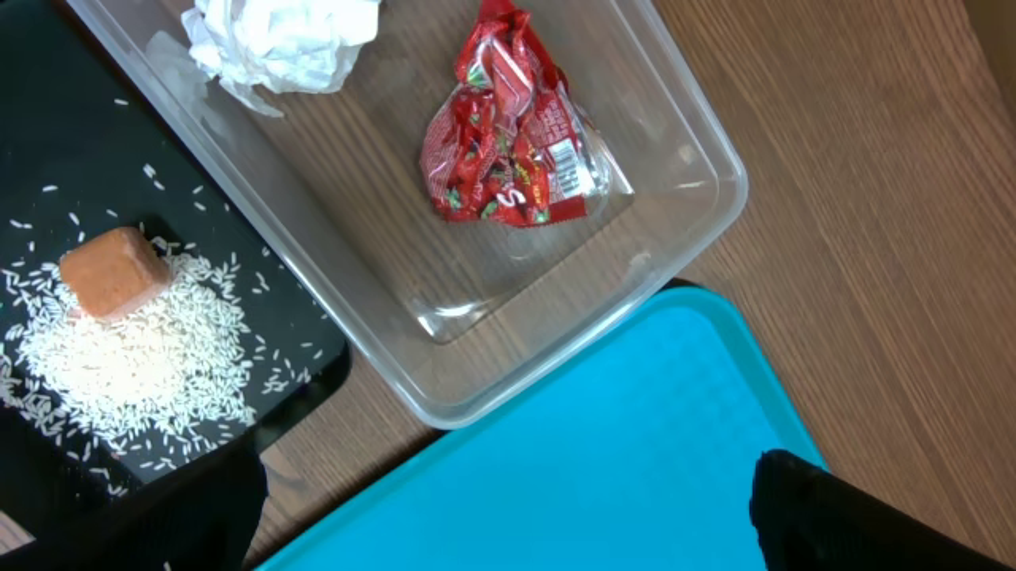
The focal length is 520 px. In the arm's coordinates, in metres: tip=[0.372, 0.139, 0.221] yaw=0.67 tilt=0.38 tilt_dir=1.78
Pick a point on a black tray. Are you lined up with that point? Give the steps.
Black tray: at (83, 141)
Spot straight below the gripper: (442, 299)
Error right in the image ≈ -0.190 m
Error up in the image ≈ 0.088 m
Image right, in the arm's axes = (cos(yaw), sin(yaw)) = (cos(0.67), sin(0.67)) = (0.784, 0.621)
Image up, in the arm's axes = (-sin(yaw), cos(yaw)) = (-0.621, 0.784)
Move = error right * image right + error up * image up = -0.190 * (0.784, 0.621) + 0.088 * (-0.621, 0.784) = (-0.204, -0.049) m
Goal = tip + move = (0.372, 0.139) + (-0.204, -0.049) = (0.168, 0.090) m
Length of the move = sqrt((-0.204)^2 + (-0.049)^2) = 0.210 m
Lined up (within 0.02 m)? 0.210 >= 0.02, so no
